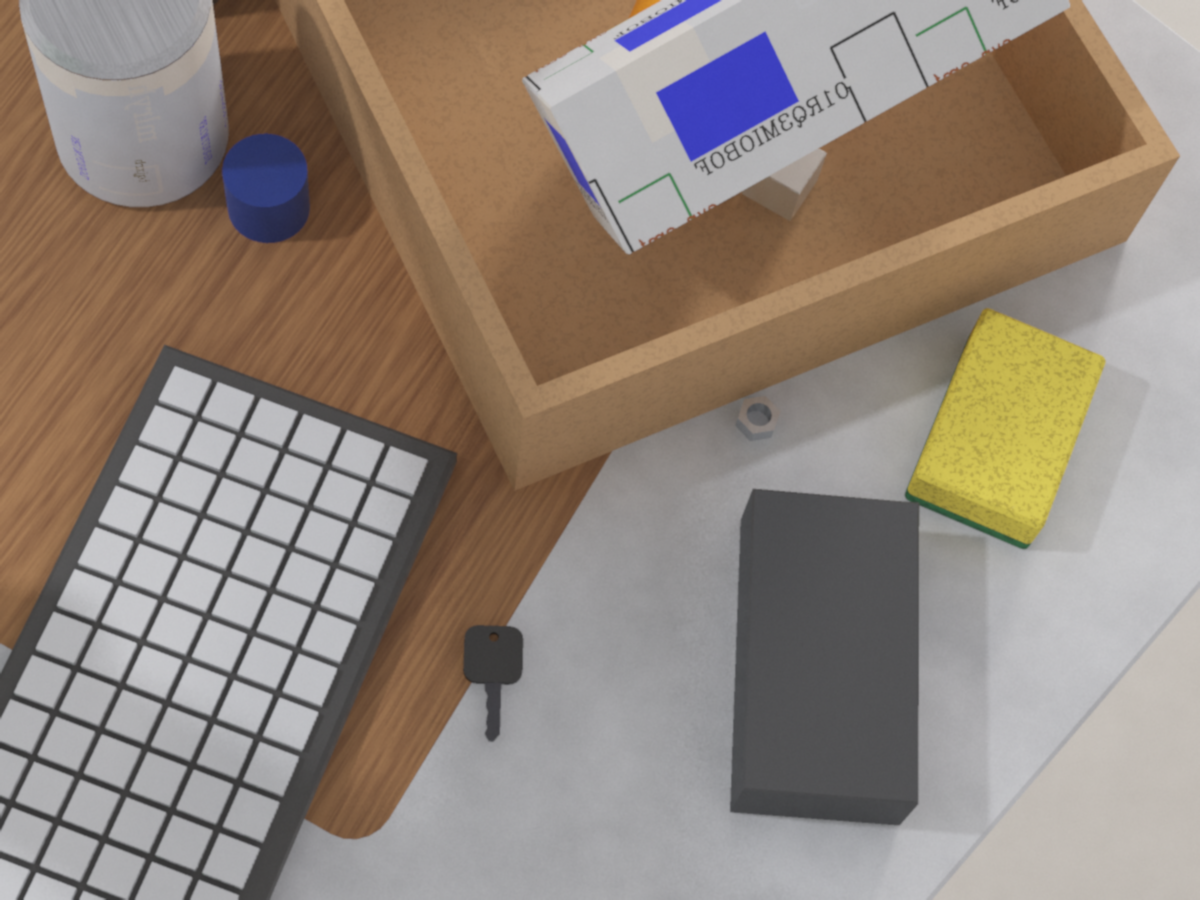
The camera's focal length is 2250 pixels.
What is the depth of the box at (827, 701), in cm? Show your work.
Actual size ≈ 12.8 cm
Edges: (823, 819), (835, 496)
Size in the image = sqrt((835 - 823)^2 + (819 - 496)^2) = 323 px
Depth = focal length * actual size / size in the image = 2250 * 12.8 / 323 = 89.2 cm
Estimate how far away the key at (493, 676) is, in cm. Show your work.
Actual size ≈ 4.7 cm
Edges: (493, 626), (493, 741)
Size in the image = 741 - 626 = 115 px
Depth = focal length * actual size / size in the image = 2250 * 4.7 / 115 = 92.0 cm
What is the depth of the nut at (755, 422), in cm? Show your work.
Actual size ≈ 2.1 cm
Edges: (750, 440), (765, 396)
Size in the image = sqrt((765 - 750)^2 + (440 - 396)^2) = 46 px
Depth = focal length * actual size / size in the image = 2250 * 2.1 / 46 = 102.7 cm
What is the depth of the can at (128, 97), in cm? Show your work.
Actual size ≈ 7.2 cm
Edges: (46, 108), (222, 85)
Size in the image = sqrt((222 - 46)^2 + (108 - 85)^2) = 177 px
Depth = focal length * actual size / size in the image = 2250 * 7.2 / 177 = 91.5 cm
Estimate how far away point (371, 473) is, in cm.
91.3
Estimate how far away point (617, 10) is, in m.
1.024
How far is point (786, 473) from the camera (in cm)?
94.5
